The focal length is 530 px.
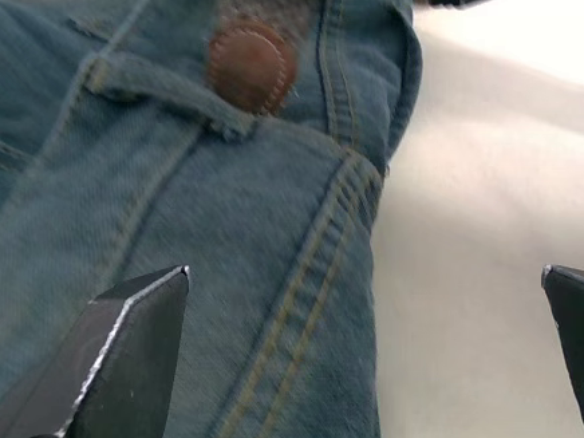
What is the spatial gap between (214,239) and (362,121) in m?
0.093

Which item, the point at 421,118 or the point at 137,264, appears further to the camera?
the point at 421,118

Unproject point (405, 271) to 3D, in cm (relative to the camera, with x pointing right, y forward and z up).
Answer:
(4.0, 18.8, -1.9)

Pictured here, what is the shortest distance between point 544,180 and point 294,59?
0.136 metres

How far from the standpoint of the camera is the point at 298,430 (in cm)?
12.8

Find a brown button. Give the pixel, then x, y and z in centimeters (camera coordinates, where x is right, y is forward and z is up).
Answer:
(251, 63), at (-1.5, 19.7, 5.6)

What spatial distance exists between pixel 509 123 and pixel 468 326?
152mm

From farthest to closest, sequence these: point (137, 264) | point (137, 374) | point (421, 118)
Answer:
point (421, 118), point (137, 264), point (137, 374)

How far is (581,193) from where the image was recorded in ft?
0.814

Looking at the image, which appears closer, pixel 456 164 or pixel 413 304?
pixel 413 304

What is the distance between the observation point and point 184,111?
7.87 inches

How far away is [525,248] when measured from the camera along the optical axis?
0.210 meters

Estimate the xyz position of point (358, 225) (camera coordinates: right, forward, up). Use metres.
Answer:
(0.022, 0.178, -0.002)

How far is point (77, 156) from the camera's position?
0.604 ft

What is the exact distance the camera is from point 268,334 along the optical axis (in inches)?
5.71

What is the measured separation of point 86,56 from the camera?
0.716ft

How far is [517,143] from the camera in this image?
0.270m

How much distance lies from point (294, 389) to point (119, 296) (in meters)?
0.068
